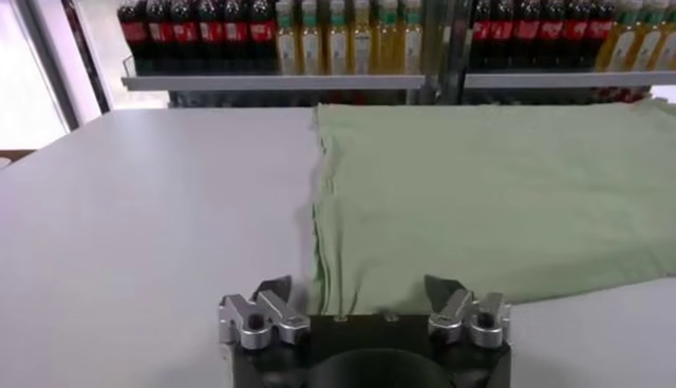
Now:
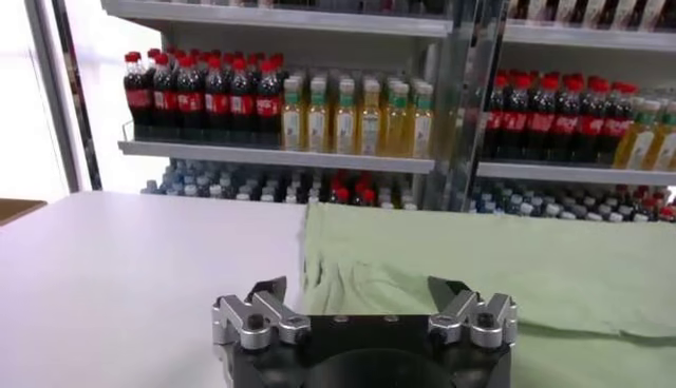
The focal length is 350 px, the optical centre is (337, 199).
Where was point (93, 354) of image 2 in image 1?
[177, 201]
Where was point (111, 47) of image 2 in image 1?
out of view
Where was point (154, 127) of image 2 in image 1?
[154, 60]
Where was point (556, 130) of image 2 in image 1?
[541, 36]
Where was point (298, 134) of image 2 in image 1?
[293, 58]
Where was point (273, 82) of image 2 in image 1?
[264, 6]
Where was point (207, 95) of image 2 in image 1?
[202, 23]
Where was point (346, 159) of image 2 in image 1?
[341, 80]
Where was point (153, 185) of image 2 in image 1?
hidden
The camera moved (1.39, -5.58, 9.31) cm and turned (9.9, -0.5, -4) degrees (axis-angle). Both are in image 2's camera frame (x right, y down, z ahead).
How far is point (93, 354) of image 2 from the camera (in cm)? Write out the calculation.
Same point in image 1: (177, 201)
Lens distortion: small
Without the rotation = (177, 201) rotated by (-9.9, 0.5, 4) degrees = (177, 251)
Parallax in y = 251 - 354 = -103 px
Pixels from centre = 251 - 199 = 52 px
Depth = (focal length · move down - pixels from centre · move ahead) / parallax = (350 · (-5.58) - 52 · 9.31) / (-103) = (-1953 - 484.12) / (-103) = -2437.12 / (-103) = 23.7 cm
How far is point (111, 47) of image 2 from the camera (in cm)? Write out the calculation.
Same point in image 1: out of view, so can't triangulate
Depth ≈ 144.0 cm
